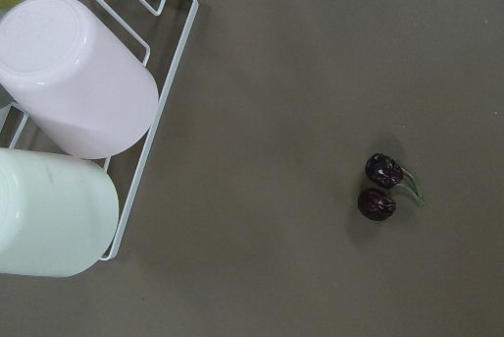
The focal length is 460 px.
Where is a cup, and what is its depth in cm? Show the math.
Position in the image: (86, 90)
Edges: (10, 11), (135, 141)
Apparent size = sqrt((135 - 10)**2 + (141 - 11)**2) = 180 px
Real size ~ 9.9 cm
Depth = focal length * real size / apparent size = 460 * 9.9 / 180 = 25.3 cm
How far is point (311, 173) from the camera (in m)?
0.36
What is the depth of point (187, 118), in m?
0.38
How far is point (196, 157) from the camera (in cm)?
37.0
